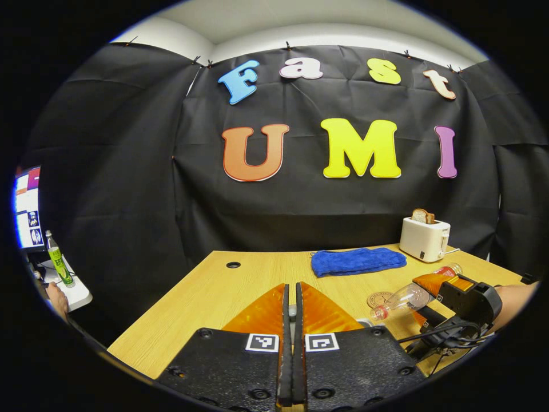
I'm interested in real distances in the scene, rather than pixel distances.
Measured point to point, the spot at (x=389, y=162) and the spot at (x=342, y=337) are 77.2 centimeters apart.
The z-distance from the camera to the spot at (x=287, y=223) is 72.4 centimeters.
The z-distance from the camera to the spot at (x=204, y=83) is 76.8 centimeters.
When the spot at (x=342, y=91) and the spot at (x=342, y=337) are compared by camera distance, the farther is the spot at (x=342, y=91).
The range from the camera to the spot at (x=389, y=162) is 62.8 centimeters.
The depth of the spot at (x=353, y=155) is 66.4 centimeters.
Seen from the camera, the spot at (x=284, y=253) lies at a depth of 72.5 centimeters.
